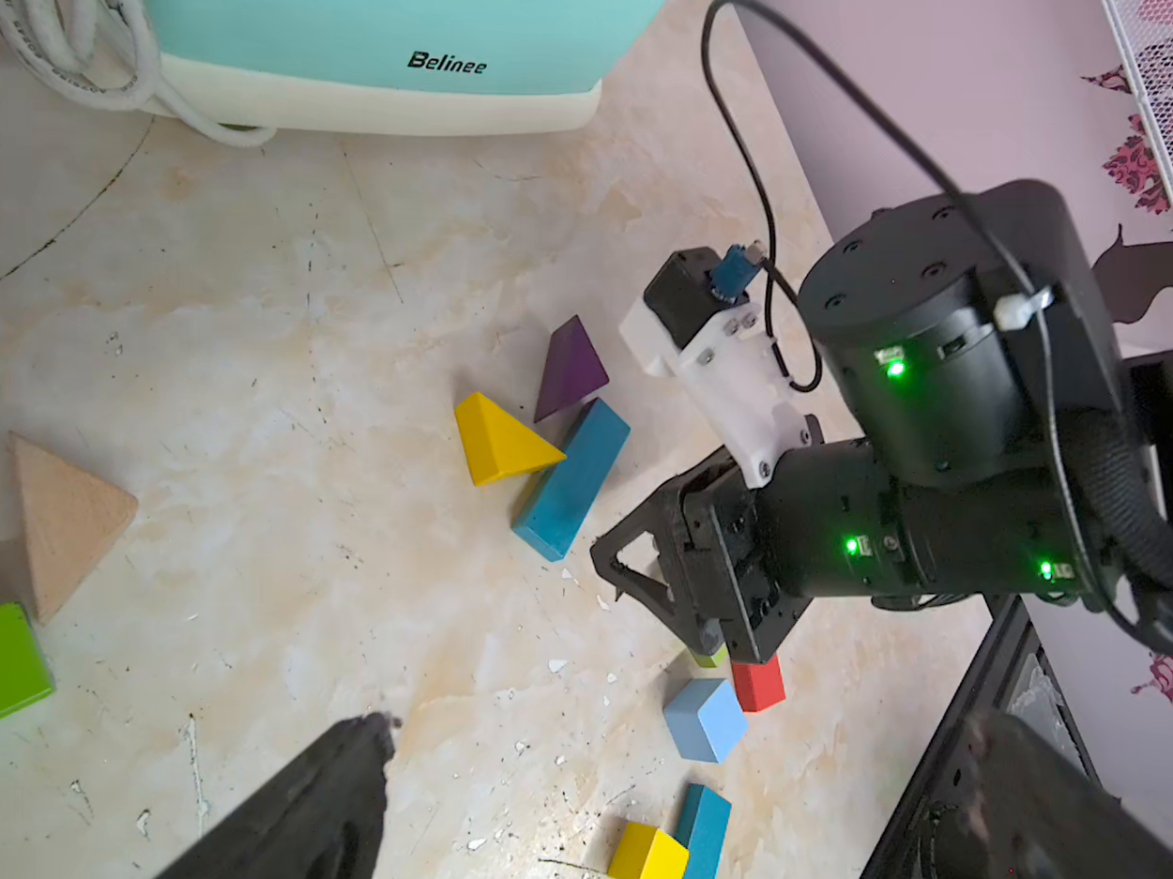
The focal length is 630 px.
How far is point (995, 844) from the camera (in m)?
0.09
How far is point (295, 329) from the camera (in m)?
0.29
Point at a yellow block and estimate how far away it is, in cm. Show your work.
Location: (653, 857)
Edges: (617, 851), (683, 877)
Size in the image = √((683 − 617)² + (877 − 851)²) = 71 px
Real size ≈ 3.5 cm
Distance from the camera = focal length × real size / size in the image = 630 × 3.5 / 71 = 31.1 cm
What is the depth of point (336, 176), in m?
0.32
